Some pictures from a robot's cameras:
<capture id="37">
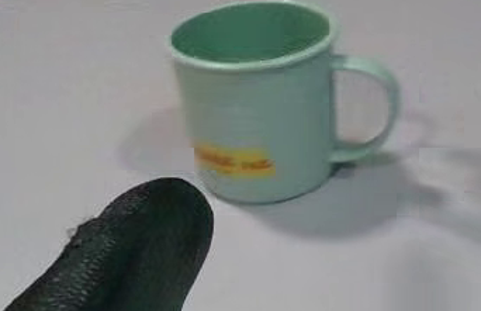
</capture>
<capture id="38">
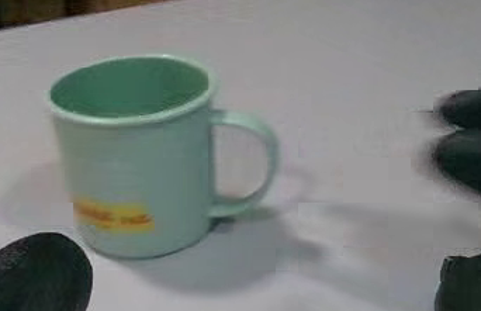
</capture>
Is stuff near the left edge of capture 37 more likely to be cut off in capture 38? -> Yes
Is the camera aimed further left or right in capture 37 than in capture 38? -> Left
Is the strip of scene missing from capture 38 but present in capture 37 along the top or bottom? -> Bottom
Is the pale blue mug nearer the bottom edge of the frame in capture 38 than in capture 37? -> Yes
